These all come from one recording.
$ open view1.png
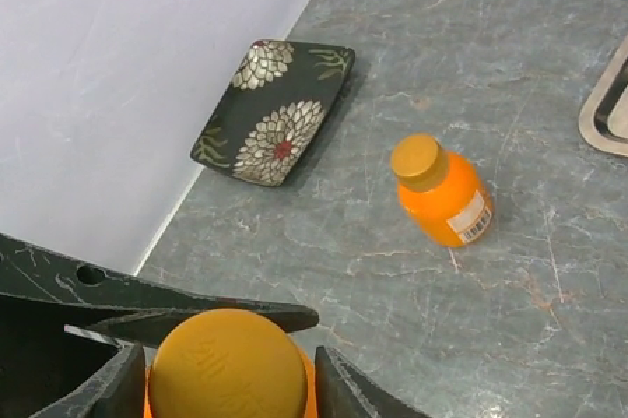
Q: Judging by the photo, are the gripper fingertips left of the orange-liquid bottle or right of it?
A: Left.
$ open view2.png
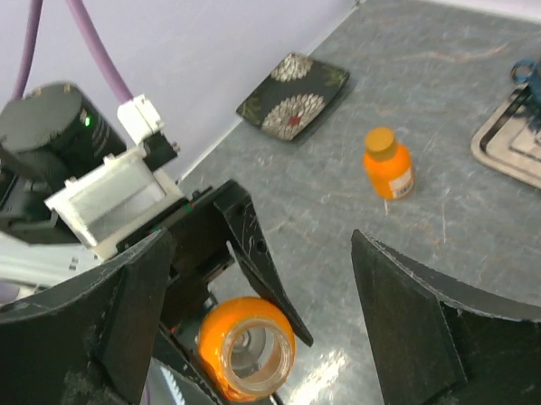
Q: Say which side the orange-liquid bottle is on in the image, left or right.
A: Right.
